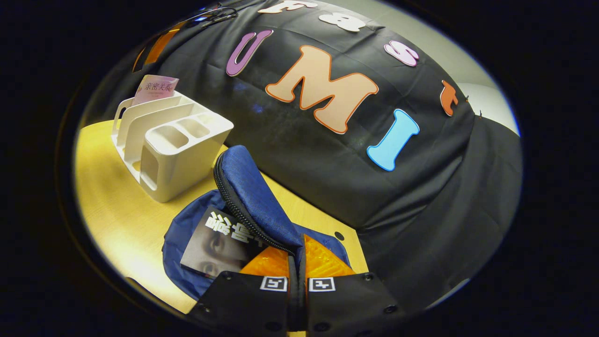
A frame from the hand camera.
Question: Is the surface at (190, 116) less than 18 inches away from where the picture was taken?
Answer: Yes

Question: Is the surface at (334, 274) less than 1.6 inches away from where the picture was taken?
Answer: No

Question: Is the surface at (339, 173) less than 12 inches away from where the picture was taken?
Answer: No

